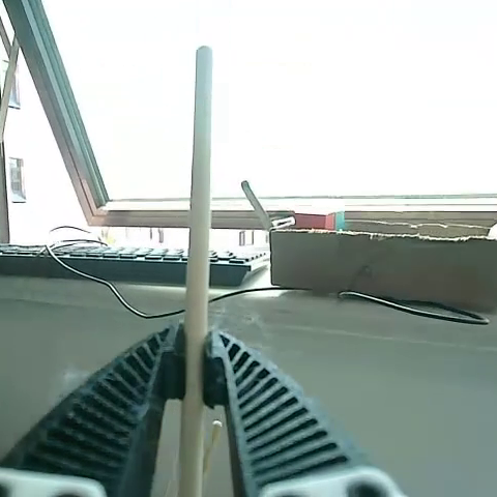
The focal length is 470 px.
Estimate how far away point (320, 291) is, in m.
0.400
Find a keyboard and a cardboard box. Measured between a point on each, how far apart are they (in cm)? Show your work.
Keyboard: at (79, 259), depth ≈ 48.4 cm
Cardboard box: at (393, 265), depth ≈ 36.3 cm
Gap in the image plane ≈ 28.2 cm
Depth gap = 48.4 − 36.3 = 12.1 cm
Straight-line distance = √(gap in the image plane² + depth gap²) = √(28.2² + 12.1²) = 30.7 cm
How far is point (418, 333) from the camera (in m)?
0.362
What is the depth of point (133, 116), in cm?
84.2
